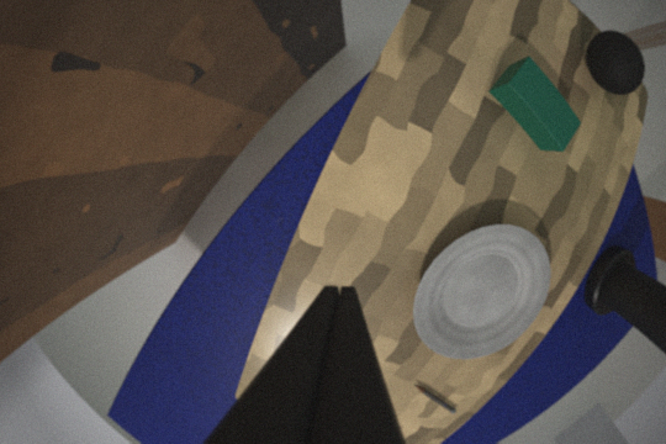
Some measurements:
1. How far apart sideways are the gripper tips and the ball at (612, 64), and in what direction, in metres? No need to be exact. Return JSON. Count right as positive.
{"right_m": 0.23}
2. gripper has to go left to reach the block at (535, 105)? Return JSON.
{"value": false}
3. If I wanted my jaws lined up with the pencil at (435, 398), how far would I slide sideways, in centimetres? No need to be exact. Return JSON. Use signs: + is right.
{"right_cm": 10}
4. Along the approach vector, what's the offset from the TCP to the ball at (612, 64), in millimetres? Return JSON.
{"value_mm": 80}
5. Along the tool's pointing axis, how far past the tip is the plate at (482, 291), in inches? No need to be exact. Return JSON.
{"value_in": 5}
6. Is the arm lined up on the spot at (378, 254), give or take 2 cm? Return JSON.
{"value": false}
